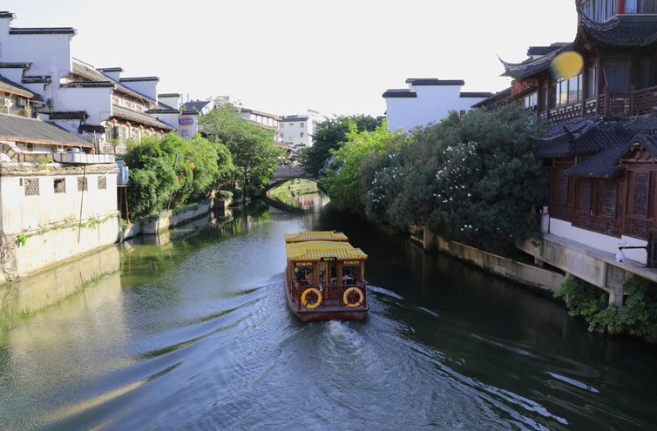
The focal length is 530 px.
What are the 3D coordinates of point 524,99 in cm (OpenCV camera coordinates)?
(1030, -610, 2856)

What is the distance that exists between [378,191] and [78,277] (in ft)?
50.8

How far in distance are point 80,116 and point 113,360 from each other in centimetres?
2342

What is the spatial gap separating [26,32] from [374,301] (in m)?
29.0

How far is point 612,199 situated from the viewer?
50.3 ft

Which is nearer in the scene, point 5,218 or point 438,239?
point 5,218

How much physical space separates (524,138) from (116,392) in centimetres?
1608

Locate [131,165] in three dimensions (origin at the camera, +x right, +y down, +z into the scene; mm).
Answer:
(-12332, -3097, 33195)

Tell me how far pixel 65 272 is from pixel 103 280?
7.26ft

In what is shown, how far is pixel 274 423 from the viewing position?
9.75 metres

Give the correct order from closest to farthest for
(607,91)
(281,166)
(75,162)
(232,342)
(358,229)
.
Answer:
(232,342) < (607,91) < (75,162) < (358,229) < (281,166)

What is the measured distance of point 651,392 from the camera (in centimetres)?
1136

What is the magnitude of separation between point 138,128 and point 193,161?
511cm

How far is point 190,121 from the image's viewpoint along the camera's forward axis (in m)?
49.3

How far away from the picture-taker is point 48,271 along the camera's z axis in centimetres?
2180

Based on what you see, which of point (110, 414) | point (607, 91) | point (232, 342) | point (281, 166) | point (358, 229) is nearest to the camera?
point (110, 414)

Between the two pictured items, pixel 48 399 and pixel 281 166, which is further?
pixel 281 166

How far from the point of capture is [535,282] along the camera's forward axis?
19114mm

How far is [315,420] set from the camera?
9876mm

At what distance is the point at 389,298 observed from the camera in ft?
60.7

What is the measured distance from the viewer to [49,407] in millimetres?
10311

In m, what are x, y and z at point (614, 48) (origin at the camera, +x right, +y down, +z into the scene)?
(9.87, -5.77, 18.80)

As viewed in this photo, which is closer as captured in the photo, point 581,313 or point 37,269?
point 581,313
